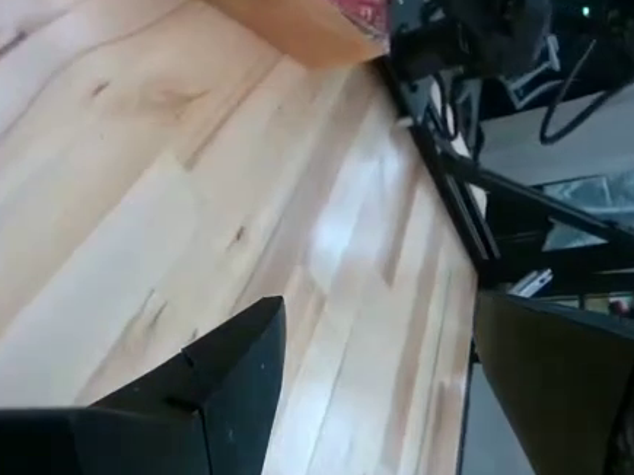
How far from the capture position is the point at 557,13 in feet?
1.24

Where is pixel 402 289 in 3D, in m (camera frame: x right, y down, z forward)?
(0.096, 0.057, 0.520)

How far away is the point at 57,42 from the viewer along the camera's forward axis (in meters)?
0.23

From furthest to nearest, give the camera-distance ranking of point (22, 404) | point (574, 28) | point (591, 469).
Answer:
point (574, 28)
point (22, 404)
point (591, 469)

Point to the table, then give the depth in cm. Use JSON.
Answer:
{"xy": [373, 330], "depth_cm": 45.1}

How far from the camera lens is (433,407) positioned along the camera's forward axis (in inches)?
21.24

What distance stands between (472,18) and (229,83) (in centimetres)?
22.4

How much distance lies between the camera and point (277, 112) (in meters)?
0.37

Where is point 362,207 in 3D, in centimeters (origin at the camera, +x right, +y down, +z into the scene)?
(4.5, -2.9, 46.7)

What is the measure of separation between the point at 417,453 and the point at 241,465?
46.4 centimetres

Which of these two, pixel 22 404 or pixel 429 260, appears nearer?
pixel 22 404

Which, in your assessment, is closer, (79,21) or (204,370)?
(204,370)

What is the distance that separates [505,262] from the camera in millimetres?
736

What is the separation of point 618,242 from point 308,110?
50.1 centimetres

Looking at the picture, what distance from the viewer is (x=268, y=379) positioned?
0.09 metres

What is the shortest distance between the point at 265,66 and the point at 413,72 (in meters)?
0.22

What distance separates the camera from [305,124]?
15.81 inches

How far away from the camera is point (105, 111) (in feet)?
0.80
